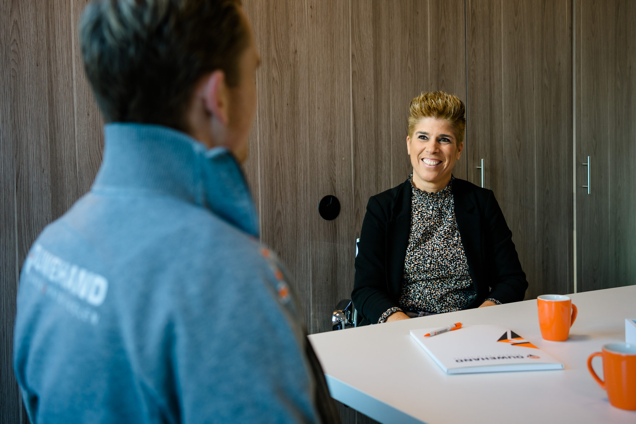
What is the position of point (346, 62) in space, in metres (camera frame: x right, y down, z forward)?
(0.13, -0.71, 2.30)

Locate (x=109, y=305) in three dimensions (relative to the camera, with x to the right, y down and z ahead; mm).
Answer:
(-179, 80, 416)

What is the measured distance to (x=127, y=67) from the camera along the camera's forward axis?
469 mm

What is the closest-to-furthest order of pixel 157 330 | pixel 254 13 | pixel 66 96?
pixel 157 330, pixel 66 96, pixel 254 13

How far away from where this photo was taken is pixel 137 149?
47 cm

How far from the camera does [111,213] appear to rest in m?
0.45

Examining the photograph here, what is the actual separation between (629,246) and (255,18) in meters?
2.97

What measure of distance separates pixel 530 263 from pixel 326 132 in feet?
5.03

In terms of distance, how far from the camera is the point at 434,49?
2525 mm

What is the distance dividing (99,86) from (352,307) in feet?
5.01

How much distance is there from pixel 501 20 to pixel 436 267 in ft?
5.55

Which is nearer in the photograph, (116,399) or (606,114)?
(116,399)

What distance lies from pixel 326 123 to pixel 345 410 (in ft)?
4.29

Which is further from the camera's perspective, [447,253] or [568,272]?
[568,272]

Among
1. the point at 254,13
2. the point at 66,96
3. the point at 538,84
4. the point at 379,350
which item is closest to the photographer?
the point at 379,350

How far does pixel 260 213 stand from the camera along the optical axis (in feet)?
7.00

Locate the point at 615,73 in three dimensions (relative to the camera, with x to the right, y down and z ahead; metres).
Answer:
(1.97, -0.91, 3.21)

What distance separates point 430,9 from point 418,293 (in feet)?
5.09

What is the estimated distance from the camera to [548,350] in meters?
1.01

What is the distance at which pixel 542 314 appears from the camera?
3.52ft

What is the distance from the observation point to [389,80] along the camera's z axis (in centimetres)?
240

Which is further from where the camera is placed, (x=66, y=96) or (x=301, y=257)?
(x=301, y=257)

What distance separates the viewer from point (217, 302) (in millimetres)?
391
